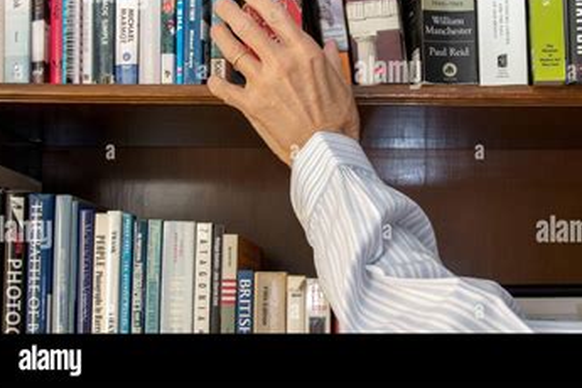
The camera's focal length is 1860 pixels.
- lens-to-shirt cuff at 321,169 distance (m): 1.61
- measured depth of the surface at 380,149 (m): 1.95
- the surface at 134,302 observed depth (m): 1.72
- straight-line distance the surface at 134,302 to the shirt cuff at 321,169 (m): 0.24
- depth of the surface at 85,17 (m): 1.70
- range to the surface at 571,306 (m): 1.93
